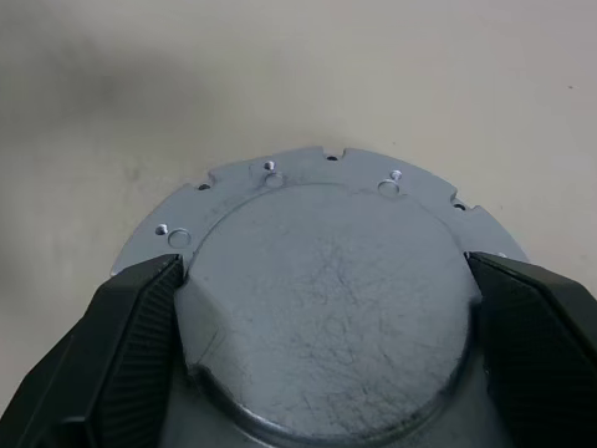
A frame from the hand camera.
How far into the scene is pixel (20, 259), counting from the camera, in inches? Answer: 4.9 inches
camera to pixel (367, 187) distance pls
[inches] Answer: 4.4 inches
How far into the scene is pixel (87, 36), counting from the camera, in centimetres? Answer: 17.4 centimetres
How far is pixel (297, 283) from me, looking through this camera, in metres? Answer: 0.092 metres
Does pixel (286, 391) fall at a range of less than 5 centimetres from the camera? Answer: no
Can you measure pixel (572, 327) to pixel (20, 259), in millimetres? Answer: 125 millimetres
